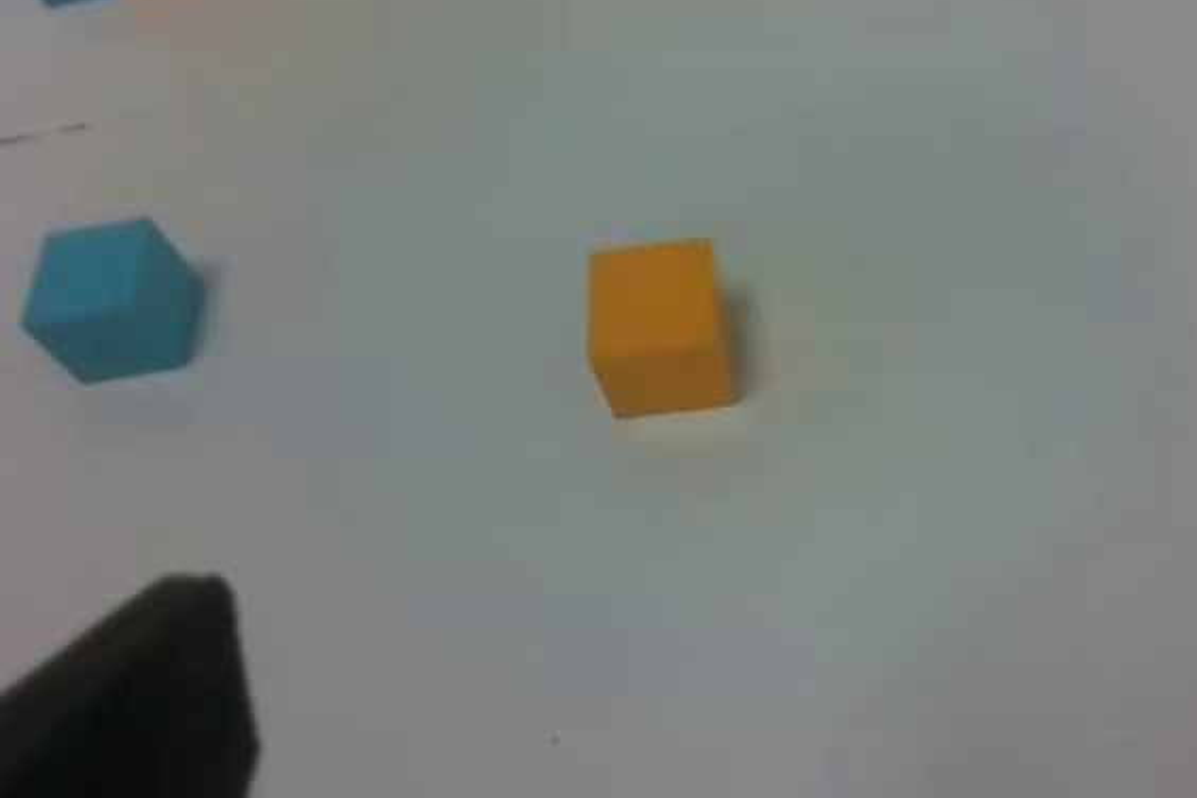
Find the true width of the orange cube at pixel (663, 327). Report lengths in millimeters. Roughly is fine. 36
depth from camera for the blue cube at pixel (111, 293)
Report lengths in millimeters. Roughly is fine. 362
